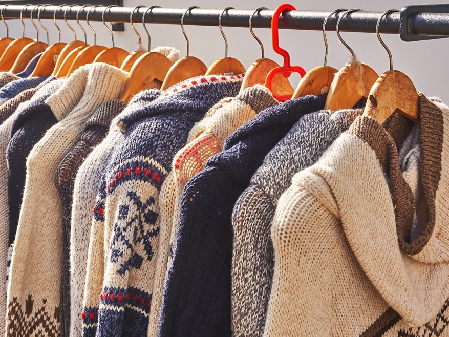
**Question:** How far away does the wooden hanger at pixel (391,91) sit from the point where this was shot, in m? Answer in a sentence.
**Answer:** The estimated depth of the wooden hanger at pixel (391,91) from the camera is 1.30 m.

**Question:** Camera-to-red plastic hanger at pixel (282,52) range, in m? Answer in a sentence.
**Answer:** Looking through the camera, the red plastic hanger at pixel (282,52) is about 1.51 m away.

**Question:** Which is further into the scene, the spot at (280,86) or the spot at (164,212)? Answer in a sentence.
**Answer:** Of the spot at (280,86) and the spot at (164,212), the one with the larger depth is the spot at (280,86).

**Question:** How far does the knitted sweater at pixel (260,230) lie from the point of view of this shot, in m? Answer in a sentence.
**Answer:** The depth of the knitted sweater at pixel (260,230) is 1.18 m.

